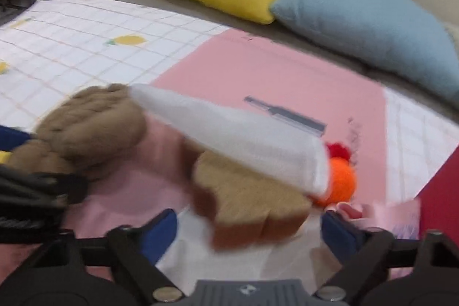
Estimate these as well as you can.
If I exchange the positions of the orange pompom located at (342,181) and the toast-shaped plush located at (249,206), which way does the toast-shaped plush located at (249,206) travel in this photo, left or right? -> right
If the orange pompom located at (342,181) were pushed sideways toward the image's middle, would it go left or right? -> left
